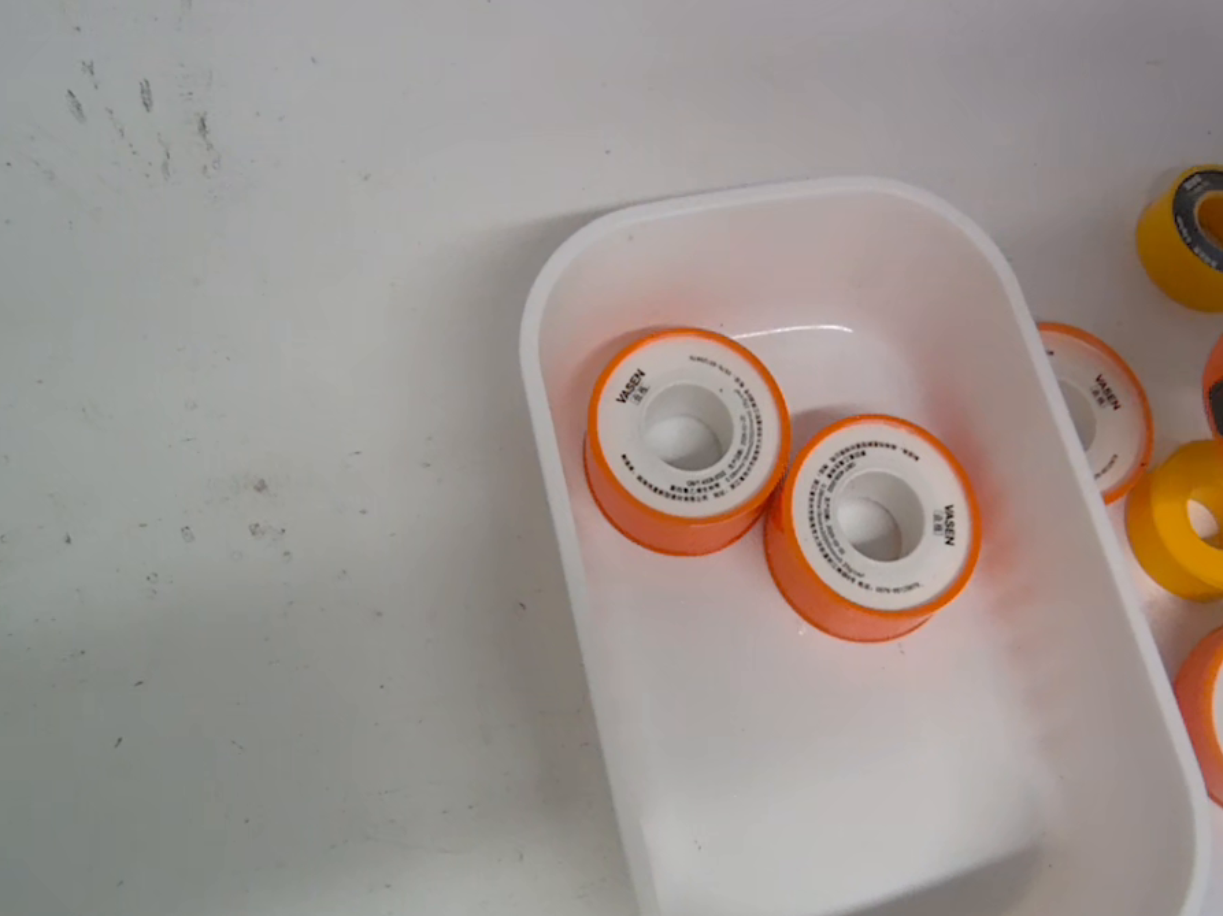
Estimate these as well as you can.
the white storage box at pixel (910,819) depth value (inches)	12
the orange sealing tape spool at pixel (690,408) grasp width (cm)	7
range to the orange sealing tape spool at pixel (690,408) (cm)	33
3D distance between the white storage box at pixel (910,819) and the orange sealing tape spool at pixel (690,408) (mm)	152
